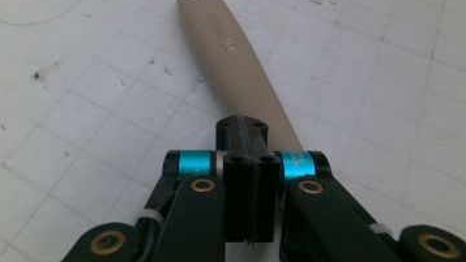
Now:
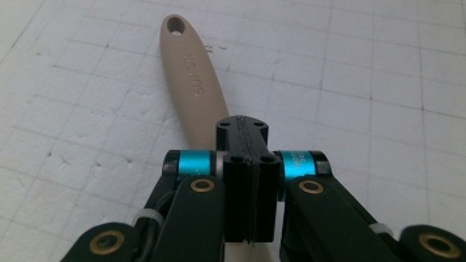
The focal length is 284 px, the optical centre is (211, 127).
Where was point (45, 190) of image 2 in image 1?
[145, 93]
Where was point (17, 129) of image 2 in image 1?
[122, 34]
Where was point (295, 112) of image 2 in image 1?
[404, 75]
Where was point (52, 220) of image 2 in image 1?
[151, 121]
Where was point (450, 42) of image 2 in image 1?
out of view
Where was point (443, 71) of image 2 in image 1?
out of view
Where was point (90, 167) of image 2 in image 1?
[193, 81]
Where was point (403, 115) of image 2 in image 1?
out of view
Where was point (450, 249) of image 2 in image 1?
on the gripper
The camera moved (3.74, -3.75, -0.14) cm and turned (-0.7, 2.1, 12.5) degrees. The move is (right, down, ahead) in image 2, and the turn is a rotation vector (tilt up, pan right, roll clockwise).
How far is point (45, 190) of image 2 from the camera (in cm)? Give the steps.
In image 1: (145, 93)
Lens distortion: small
Without the rotation = (145, 93) rotated by (0.7, -2.1, -12.5) degrees = (128, 106)
Parallax in y = 106 - 190 = -84 px
Pixels from centre = 106 - 127 = -21 px
Depth = (focal length * move down - pixels from centre * move ahead) / parallax = (284 * (-3.75) - (-21) * (-0.14)) / (-84) = (-1065 - 2.94) / (-84) = -1067.94 / (-84) = 12.7 cm
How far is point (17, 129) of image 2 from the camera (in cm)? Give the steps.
In image 1: (122, 34)
Lens distortion: small
Without the rotation = (122, 34) rotated by (0.7, -2.1, -12.5) degrees = (91, 52)
Parallax in y = 52 - 129 = -77 px
Pixels from centre = 52 - 127 = -75 px
Depth = (focal length * move down - pixels from centre * move ahead) / parallax = (284 * (-3.75) - (-75) * (-0.14)) / (-77) = (-1065 - 10.5) / (-77) = -1075.5 / (-77) = 14.0 cm
